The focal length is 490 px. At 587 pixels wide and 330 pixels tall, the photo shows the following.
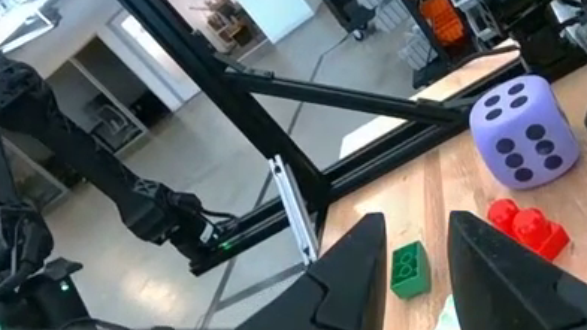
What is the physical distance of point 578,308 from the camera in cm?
5.8

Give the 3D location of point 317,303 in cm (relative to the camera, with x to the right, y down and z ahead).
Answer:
(0.3, 1.8, 6.5)

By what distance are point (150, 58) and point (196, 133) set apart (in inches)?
36.67

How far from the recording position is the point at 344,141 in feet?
2.752

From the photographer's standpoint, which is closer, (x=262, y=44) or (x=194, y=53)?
(x=194, y=53)

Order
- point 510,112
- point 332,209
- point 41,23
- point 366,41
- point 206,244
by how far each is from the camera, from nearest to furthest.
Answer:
point 510,112
point 332,209
point 206,244
point 366,41
point 41,23

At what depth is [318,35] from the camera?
5123 mm

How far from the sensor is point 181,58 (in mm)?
613

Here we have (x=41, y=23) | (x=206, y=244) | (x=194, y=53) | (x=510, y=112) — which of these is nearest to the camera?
(x=510, y=112)

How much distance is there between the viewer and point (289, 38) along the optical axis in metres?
5.604

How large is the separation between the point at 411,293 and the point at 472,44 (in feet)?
7.481

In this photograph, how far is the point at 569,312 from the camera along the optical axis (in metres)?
0.057

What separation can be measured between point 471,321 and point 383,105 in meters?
0.534

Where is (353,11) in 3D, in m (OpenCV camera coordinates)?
(0.513, -1.311, 4.038)

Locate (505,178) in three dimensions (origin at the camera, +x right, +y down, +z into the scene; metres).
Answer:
(0.200, 0.013, 0.431)

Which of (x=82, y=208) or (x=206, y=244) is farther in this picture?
(x=82, y=208)

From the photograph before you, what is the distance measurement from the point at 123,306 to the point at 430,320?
11.417ft

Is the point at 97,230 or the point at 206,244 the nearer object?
the point at 206,244

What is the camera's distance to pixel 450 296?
40.1cm

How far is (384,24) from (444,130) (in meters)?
2.254

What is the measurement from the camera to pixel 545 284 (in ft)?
0.214

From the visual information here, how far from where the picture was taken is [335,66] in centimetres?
437.2

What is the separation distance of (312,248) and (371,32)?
4.100 meters
